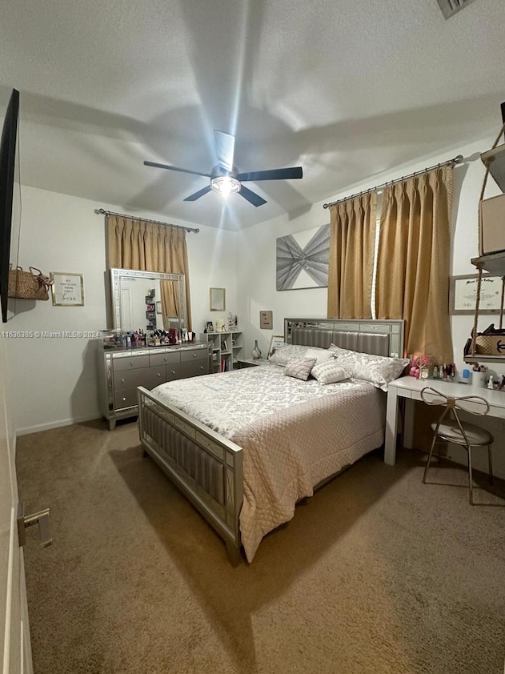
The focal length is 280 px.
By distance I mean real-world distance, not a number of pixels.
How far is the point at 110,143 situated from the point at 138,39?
108 centimetres

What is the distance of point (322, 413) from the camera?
208 cm

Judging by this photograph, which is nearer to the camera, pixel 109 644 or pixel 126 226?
pixel 109 644

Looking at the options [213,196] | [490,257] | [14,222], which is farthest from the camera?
[213,196]

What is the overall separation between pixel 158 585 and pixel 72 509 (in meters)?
0.98

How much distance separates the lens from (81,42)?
5.03ft

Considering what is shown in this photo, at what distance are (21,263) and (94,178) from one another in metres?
1.30

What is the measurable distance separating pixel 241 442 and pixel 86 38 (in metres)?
2.40

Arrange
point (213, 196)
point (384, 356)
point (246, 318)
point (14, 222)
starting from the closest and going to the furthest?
point (14, 222), point (384, 356), point (213, 196), point (246, 318)

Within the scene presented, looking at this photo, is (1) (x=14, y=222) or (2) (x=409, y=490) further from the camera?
(2) (x=409, y=490)

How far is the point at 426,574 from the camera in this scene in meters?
1.52

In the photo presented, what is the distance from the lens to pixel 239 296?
5076mm

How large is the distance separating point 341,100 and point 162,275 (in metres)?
3.01

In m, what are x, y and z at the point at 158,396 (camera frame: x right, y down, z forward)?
(-0.82, 0.52, 2.43)

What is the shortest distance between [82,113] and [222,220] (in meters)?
2.52

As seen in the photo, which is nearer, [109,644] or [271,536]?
[109,644]

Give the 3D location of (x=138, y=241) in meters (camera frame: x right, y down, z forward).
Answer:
(-1.60, -1.34, 3.88)

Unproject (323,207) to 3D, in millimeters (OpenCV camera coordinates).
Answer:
(918, -1668, 3583)

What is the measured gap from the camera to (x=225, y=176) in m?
2.39

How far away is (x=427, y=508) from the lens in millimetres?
2001

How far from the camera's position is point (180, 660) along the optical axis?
115 cm

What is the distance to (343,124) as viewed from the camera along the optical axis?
7.19 ft

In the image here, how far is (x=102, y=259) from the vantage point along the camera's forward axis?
145 inches
